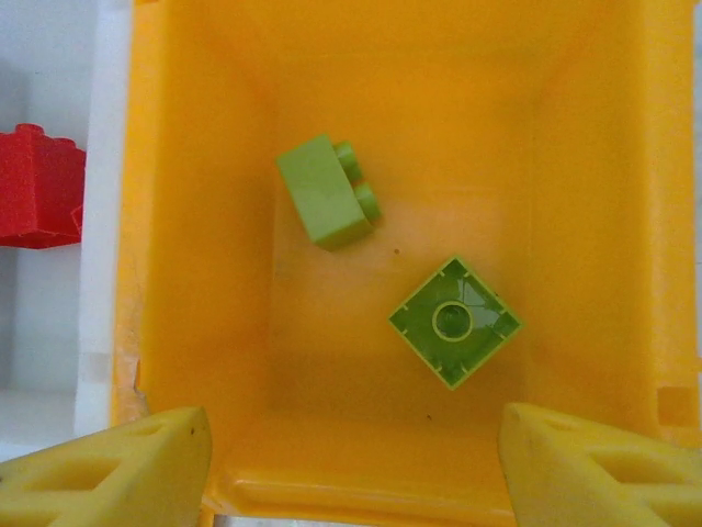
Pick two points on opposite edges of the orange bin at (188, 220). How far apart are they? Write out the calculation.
True span ≈ 11.9 cm
Edges: (119, 263), (692, 263)
Apparent span = 692 - 119 = 573 px
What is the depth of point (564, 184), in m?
0.125
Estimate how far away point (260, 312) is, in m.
0.160
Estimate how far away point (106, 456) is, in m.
0.070
